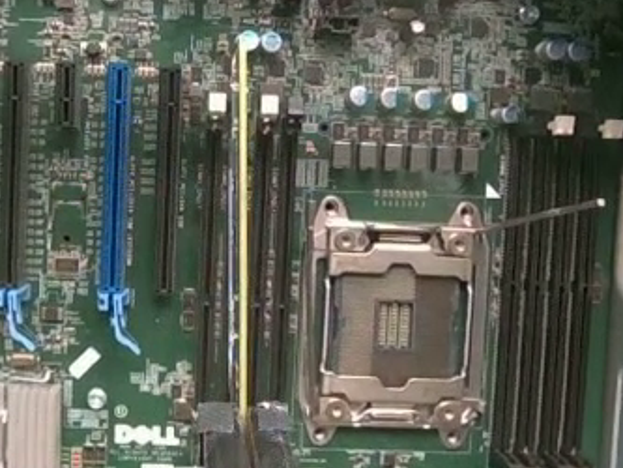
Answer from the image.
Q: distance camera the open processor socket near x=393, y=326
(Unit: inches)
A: Around 12.3in
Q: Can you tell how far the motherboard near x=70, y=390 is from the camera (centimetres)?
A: Around 29.5cm
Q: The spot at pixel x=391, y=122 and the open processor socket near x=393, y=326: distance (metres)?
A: Around 0.083m
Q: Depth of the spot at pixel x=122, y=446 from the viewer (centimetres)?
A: Around 30.1cm
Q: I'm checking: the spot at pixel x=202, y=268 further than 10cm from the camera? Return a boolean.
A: True
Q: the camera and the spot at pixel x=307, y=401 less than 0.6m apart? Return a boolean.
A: True
